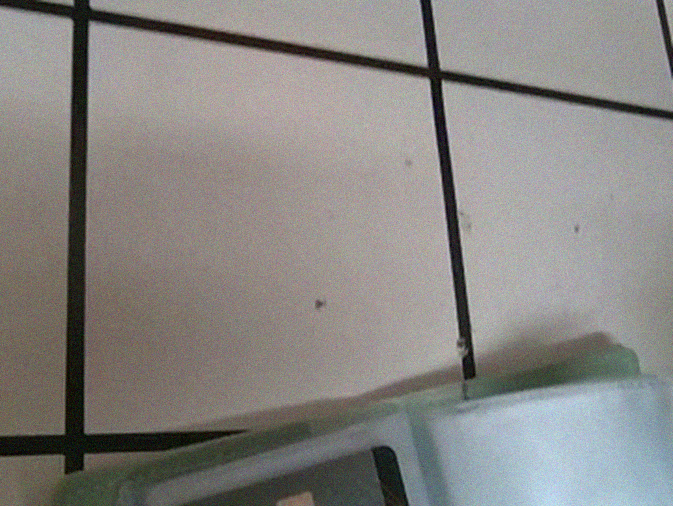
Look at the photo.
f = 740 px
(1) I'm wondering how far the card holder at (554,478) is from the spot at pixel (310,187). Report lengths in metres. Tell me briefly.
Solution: My estimate is 0.095 metres.
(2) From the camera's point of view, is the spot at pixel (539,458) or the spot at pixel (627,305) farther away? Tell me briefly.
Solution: The spot at pixel (627,305) lies farther out.
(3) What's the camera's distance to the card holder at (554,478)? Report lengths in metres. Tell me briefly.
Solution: I'd estimate 0.188 metres.
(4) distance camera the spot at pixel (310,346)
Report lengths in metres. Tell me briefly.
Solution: Looks like 0.175 metres.
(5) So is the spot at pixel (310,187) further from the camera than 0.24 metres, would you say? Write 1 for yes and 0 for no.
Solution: 0
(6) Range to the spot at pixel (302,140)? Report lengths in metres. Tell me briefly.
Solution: Estimated at 0.190 metres.
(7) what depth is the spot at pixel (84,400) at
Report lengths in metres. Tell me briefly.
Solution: Around 0.148 metres.
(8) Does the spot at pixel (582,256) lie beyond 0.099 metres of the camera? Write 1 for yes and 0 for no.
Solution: 1
